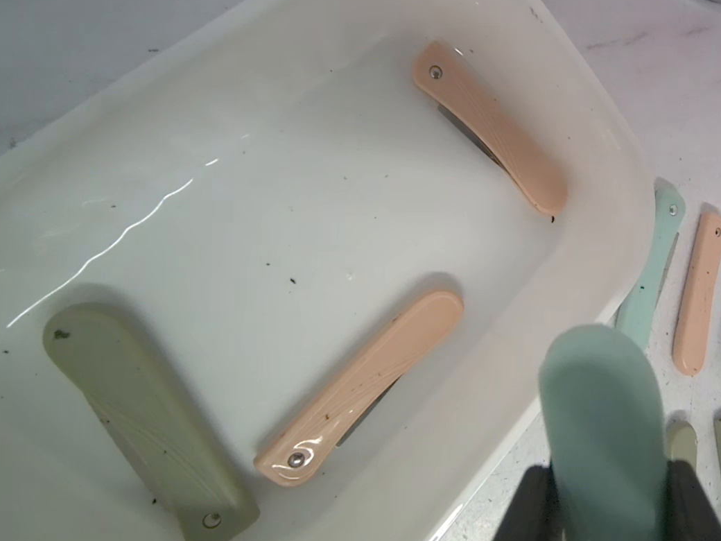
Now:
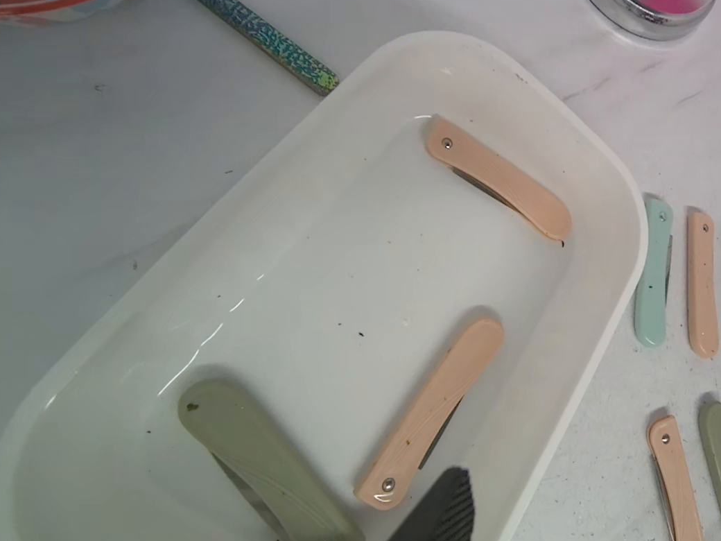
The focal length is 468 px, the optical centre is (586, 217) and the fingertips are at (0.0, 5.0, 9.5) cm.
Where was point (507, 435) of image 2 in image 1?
[446, 428]
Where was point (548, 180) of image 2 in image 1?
[548, 143]
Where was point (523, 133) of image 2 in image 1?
[529, 81]
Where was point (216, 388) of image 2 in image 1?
[95, 317]
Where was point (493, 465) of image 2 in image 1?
[425, 458]
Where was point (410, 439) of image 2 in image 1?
[330, 413]
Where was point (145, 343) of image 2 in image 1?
[6, 244]
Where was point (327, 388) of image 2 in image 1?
[241, 336]
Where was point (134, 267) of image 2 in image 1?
[10, 145]
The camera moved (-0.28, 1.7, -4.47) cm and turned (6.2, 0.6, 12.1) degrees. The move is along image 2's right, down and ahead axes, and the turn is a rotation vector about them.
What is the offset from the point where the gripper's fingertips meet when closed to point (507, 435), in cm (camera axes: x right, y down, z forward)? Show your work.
Match in image 1: (446, 428)
Lens distortion: small
With the camera's turn undone = (446, 428) rotated by (-6.2, -0.6, -12.1) degrees = (488, 520)
Shift in y = 520 - 435 = 85 px
Pixels from centre = 520 - 217 = 303 px
Depth = (focal length × move down - pixels from centre × move ahead) / shift = (468 × 1.7 - 303 × (-4.47)) / 85 = (795.6 - (-1354.41)) / 85 = 2150.01 / 85 = 25.3 cm
Right of the camera ≈ -4.3 cm
Down from the camera ≈ 11.1 cm
From the fingertips = (right, down, depth) - fingertips = (-4.3, 11.1, 25.3) - (0.0, 5.0, 9.5) = (-4.3, 6.1, 15.8) cm
Is that point where the fingertips would close? no
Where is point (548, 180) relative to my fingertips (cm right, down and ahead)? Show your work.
Match in image 1: (548, 143)
Lens distortion: small, but non-square pixels can throw off triangulation
Estimated depth ≈ 30.0 cm
Right of the camera ≈ -2.4 cm
Down from the camera ≈ -2.2 cm
From the fingertips = (right, down, depth) - fingertips = (-2.4, -2.2, 30.0) - (0.0, 5.0, 9.5) = (-2.4, -7.2, 20.5) cm
Is that point where the fingertips would close? no
